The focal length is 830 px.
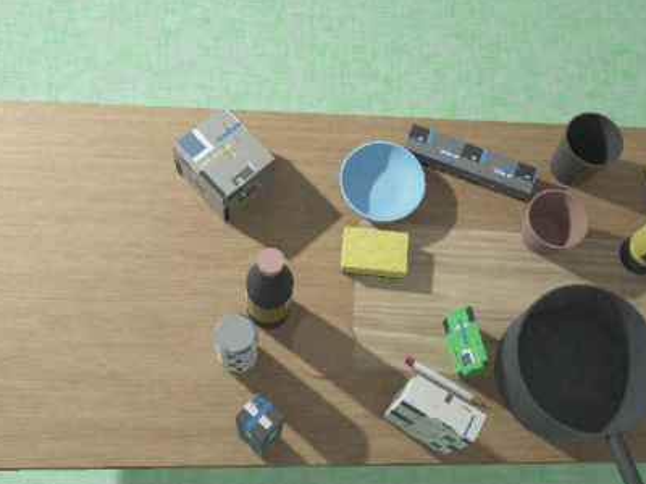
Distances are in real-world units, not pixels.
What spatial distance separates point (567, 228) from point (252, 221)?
1.547ft

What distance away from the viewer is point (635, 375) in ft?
3.793

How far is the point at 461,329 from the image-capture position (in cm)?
112.8

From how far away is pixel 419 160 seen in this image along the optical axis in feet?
4.161

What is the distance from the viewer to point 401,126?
130.0cm

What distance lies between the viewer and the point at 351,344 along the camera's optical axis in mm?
1181

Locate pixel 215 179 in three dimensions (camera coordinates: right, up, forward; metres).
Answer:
(-0.146, 0.086, 1.151)

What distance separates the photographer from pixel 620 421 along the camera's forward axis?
3.665ft

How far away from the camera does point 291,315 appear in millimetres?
1193

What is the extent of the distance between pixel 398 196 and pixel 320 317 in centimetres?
22.1

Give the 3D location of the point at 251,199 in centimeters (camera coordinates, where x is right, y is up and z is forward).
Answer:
(-10.5, 6.3, 123.1)

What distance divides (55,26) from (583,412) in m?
1.680

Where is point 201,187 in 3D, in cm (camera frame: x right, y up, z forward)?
(-17.3, 7.8, 119.6)

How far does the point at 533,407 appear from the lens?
42.16 inches

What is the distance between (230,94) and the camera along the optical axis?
2169 mm
